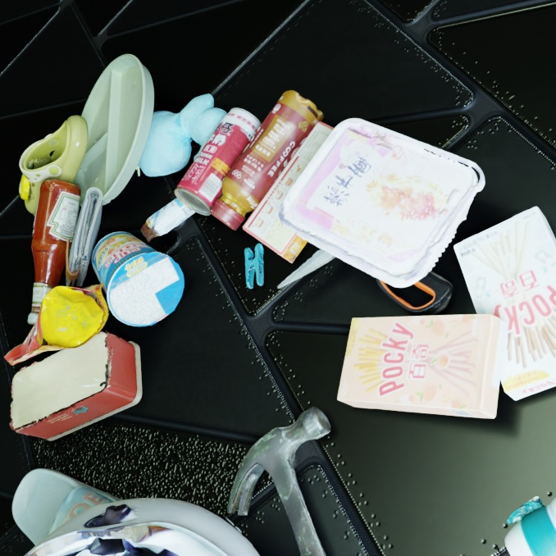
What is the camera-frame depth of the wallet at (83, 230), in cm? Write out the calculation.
Edge pixels: (97, 187), (71, 286)
True size across the view ≈ 13.7 cm
Apparent size = sqrt((97 - 71)^2 + (286 - 187)^2) = 102 px
Focal length ≈ 750 px
Depth = focal length * true size / apparent size = 750 * 13.7 / 102 = 100.7 cm
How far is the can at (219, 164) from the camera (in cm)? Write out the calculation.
Edge pixels: (245, 110), (189, 207)
True size across the view ≈ 14.0 cm
Apparent size = sqrt((245 - 189)^2 + (207 - 110)^2) = 112 px
Depth = focal length * true size / apparent size = 750 * 14.0 / 112 = 93.8 cm
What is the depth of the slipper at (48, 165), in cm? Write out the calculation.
Edge pixels: (18, 191), (87, 133)
True size across the view ≈ 13.4 cm
Apparent size = sqrt((87 - 18)^2 + (191 - 133)^2) = 90 px
Depth = focal length * true size / apparent size = 750 * 13.4 / 90 = 111.7 cm
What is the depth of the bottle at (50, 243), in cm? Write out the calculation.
Edge pixels: (59, 179), (31, 325)
True size across the view ≈ 21.1 cm
Apparent size = sqrt((59 - 31)^2 + (325 - 179)^2) = 149 px
Depth = focal length * true size / apparent size = 750 * 21.1 / 149 = 106.2 cm
